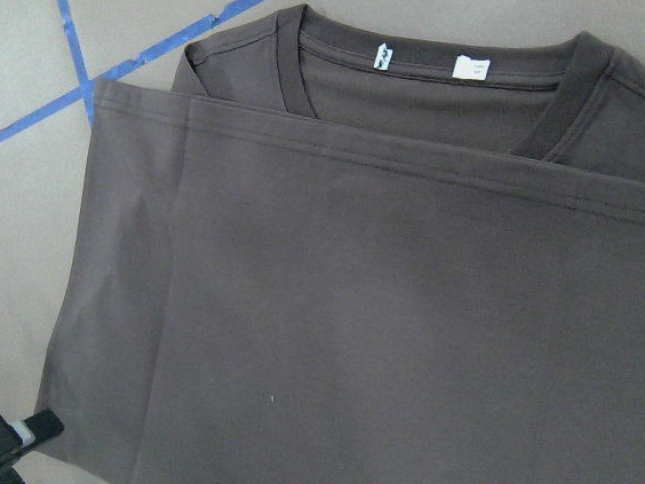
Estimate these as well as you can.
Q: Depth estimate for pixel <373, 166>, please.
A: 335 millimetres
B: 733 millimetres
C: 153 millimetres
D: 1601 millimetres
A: A
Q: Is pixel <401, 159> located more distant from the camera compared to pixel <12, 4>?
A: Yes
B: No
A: B
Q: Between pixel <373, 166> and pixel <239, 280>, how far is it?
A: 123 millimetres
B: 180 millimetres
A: A
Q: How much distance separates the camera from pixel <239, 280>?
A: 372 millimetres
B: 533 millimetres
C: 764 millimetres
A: A
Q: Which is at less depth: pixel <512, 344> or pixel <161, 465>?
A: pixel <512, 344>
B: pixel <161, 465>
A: A
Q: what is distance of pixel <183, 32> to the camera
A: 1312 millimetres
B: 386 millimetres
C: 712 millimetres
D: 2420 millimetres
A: B
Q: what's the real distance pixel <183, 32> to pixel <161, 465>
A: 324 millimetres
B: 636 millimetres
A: A
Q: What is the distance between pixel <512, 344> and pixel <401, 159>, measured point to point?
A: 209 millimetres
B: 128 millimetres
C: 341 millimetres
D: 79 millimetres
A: B
